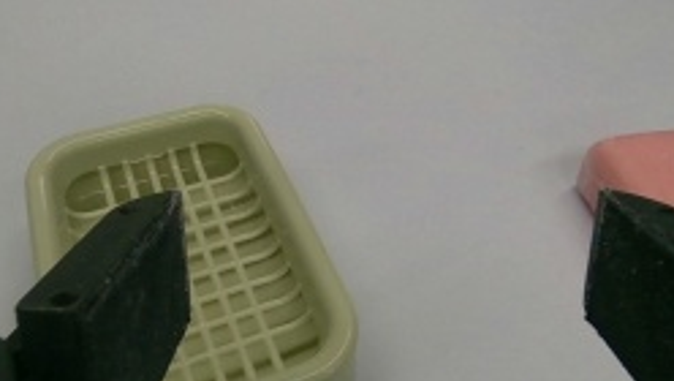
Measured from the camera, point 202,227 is 0.210 m away.
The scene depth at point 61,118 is 0.265 m.
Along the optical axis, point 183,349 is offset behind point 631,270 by 0.091 m.
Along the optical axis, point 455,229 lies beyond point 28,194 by 0.042 m.
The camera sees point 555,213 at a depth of 0.247 m.
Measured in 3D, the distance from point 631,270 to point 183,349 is 0.134 m.
